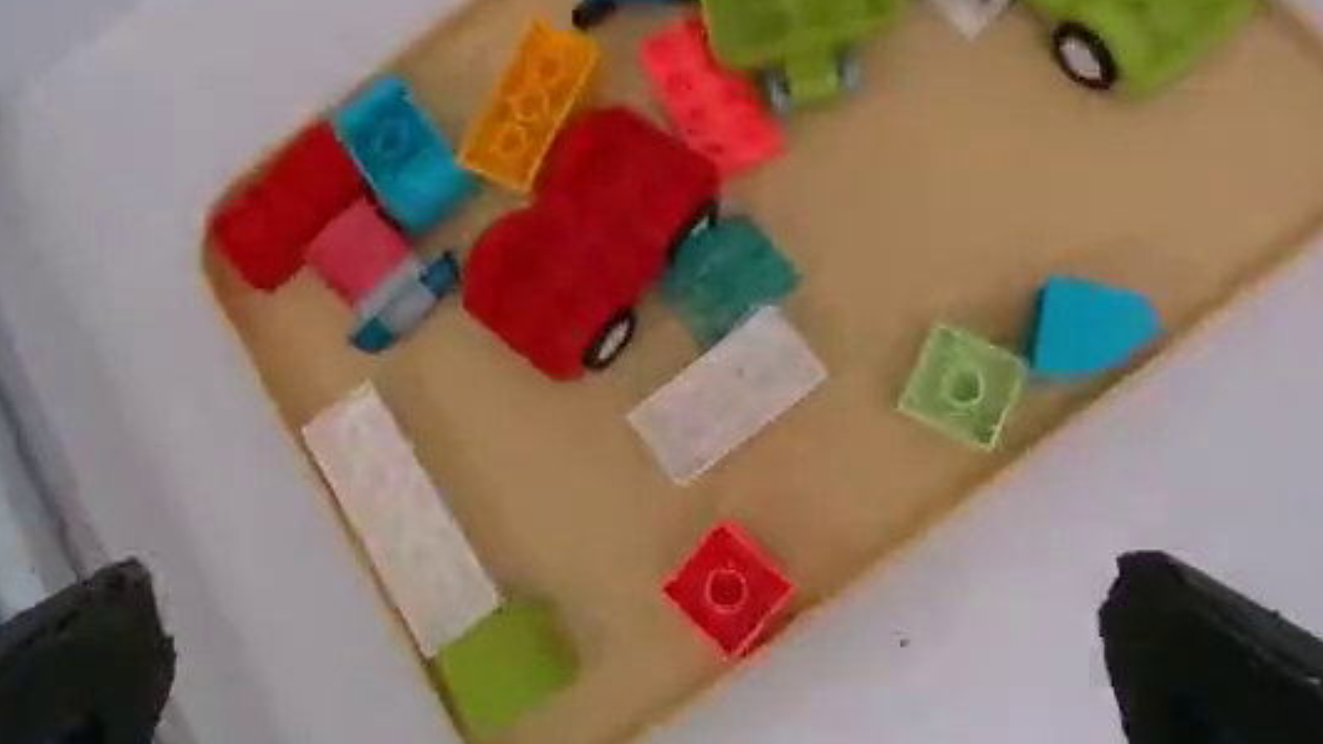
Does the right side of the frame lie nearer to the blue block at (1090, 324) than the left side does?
yes
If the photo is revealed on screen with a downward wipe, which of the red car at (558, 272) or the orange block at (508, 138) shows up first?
the orange block
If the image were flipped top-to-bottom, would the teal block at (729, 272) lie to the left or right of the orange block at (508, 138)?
right
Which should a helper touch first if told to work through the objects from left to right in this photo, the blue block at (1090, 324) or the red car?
the red car
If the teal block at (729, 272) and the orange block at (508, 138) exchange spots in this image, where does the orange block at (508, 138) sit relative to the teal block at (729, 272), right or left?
right
